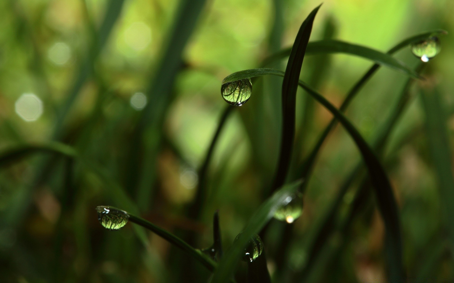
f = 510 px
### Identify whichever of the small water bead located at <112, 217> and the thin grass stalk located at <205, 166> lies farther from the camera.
Probably the thin grass stalk.

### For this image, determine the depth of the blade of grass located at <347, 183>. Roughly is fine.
I'd say 6 centimeters.

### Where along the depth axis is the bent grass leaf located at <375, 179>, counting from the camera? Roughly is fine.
I'd say 5 centimeters.

